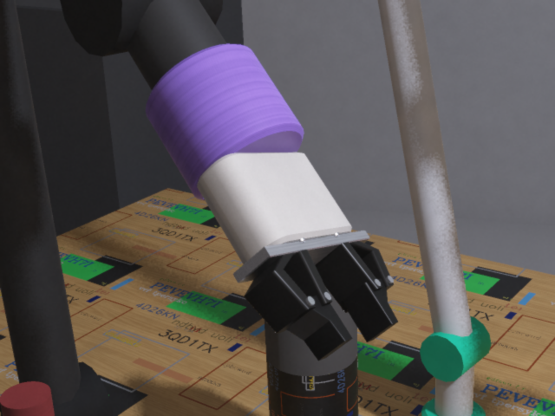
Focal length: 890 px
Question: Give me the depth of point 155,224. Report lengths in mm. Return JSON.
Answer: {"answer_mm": 1608}

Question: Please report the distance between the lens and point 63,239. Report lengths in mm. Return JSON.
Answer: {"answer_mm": 1558}

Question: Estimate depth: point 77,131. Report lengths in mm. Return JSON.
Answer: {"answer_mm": 1867}

